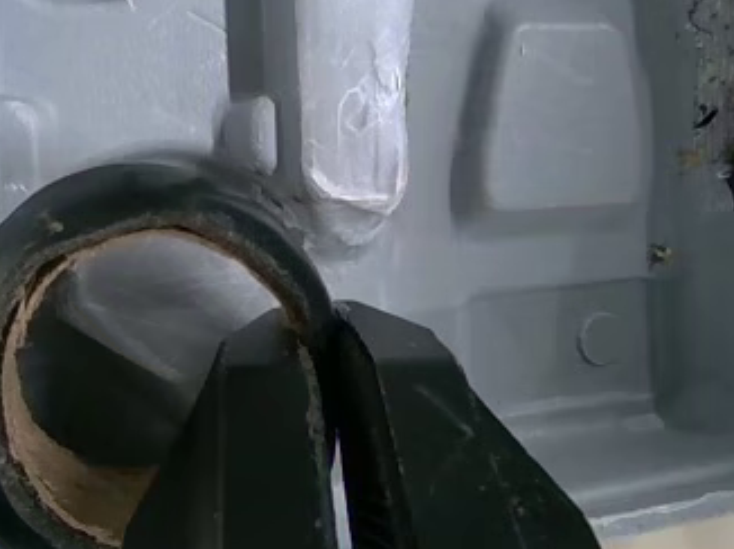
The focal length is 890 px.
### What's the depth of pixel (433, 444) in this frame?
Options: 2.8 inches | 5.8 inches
2.8 inches

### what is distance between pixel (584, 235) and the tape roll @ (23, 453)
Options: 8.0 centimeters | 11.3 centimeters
8.0 centimeters

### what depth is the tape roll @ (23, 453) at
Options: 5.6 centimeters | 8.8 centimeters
8.8 centimeters

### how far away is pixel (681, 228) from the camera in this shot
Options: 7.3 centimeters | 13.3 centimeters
13.3 centimeters

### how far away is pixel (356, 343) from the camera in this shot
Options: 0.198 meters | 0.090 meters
0.090 meters

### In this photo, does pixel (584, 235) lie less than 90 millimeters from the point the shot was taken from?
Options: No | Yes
No

